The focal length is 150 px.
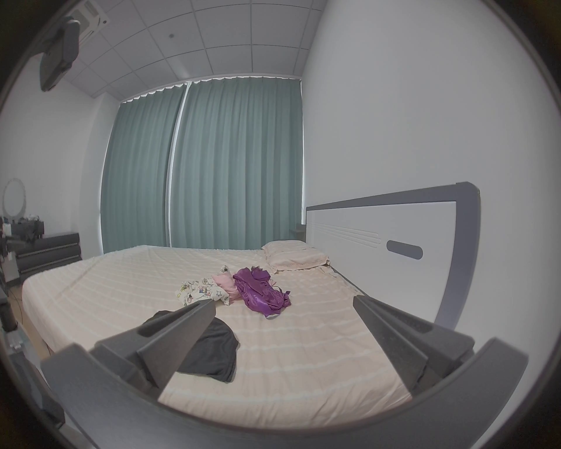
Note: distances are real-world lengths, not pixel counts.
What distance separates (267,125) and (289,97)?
1.971 feet

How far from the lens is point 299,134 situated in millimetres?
1862

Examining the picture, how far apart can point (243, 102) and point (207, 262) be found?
2.143 m

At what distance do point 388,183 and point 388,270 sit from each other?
0.321 metres

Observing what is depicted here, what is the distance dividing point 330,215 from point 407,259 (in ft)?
2.239

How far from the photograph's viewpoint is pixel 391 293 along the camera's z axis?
436 mm

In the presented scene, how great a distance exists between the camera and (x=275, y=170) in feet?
6.196

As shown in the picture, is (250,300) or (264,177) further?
(264,177)

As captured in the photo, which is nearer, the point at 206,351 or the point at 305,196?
the point at 206,351

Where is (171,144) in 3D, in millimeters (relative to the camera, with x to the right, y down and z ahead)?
(-1519, -1121, 1684)

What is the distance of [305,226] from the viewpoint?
1.749 meters

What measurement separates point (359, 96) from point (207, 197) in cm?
184.8

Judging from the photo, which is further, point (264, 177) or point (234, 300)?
point (264, 177)

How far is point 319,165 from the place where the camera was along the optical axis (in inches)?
51.07

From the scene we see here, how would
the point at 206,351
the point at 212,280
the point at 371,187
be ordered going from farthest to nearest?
the point at 212,280, the point at 371,187, the point at 206,351

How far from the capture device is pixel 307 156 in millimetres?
1682

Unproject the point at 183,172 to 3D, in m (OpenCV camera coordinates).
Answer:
(-1.288, -0.697, 1.745)

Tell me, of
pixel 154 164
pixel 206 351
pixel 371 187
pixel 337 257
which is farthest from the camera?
pixel 154 164

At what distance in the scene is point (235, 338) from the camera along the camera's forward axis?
14.58 inches

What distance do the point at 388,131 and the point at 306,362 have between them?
2.661ft

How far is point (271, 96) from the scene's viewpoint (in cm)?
179.0

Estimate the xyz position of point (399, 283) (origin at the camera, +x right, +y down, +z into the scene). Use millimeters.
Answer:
(400, 194, 406)

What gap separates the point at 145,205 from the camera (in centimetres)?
170.6
